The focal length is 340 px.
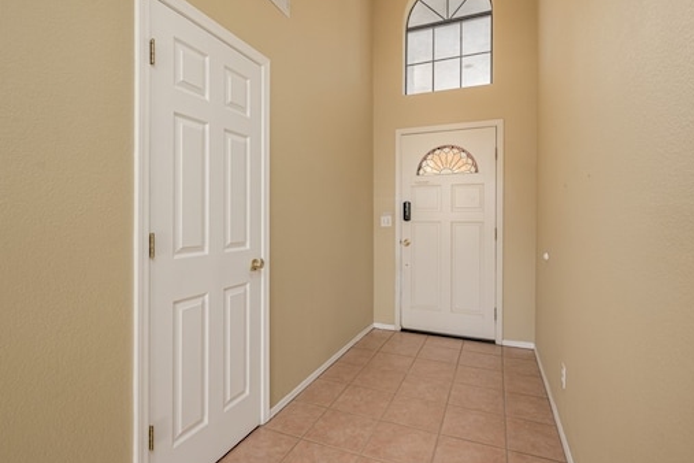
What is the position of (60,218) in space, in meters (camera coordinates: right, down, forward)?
(-0.90, -0.04, 1.05)

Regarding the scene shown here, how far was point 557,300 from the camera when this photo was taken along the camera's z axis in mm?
2152

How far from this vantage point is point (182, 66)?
146cm

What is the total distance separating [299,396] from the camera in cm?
238

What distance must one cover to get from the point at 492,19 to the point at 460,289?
275cm

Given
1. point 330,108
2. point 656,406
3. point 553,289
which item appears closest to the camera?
point 656,406

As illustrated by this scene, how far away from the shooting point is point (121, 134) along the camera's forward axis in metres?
1.21

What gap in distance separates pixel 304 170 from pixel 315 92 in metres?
0.65

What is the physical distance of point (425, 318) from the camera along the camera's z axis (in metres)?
3.68

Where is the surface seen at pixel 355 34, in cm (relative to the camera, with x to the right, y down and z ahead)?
(7, -195, 332)

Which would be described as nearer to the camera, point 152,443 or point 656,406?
point 656,406

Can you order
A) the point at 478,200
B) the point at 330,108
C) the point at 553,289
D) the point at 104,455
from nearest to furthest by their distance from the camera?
the point at 104,455 → the point at 553,289 → the point at 330,108 → the point at 478,200

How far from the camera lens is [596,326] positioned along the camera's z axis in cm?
135

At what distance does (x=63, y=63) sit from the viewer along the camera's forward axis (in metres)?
1.04

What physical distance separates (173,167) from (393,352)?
2516 millimetres

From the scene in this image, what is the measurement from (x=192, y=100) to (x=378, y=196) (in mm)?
2535

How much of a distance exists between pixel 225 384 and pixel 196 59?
160 centimetres

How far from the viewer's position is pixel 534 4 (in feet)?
10.5

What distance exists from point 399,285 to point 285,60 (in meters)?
2.51

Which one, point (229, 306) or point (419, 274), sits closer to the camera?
point (229, 306)

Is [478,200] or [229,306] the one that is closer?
[229,306]

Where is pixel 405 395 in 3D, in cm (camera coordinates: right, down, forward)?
(41, 114, 242)

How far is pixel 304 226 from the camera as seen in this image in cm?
244
